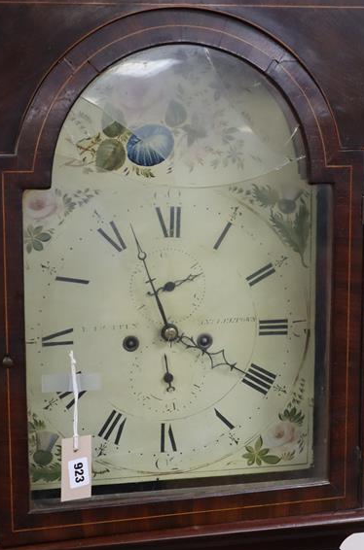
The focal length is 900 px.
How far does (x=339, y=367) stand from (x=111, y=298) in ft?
1.02

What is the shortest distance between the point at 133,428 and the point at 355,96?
50 cm

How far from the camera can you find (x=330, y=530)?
1176 millimetres

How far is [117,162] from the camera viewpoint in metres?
1.10

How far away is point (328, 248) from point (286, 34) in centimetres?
27

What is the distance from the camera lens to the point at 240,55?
110cm

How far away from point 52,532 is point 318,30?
0.70m

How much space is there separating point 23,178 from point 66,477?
369mm

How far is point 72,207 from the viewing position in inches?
42.8

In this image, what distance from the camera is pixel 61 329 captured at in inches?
43.2

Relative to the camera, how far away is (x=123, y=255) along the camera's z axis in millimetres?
1113

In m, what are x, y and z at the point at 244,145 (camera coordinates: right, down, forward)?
(0.08, -0.16, 1.13)

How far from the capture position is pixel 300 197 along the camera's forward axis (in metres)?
1.15

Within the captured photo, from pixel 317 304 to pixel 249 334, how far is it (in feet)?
0.32

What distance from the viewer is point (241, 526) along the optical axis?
1140 millimetres

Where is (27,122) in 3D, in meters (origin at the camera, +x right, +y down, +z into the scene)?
(-0.18, -0.18, 1.04)

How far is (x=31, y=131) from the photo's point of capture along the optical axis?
1.04 metres

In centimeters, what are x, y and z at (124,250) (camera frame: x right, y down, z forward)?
(-7, -3, 111)
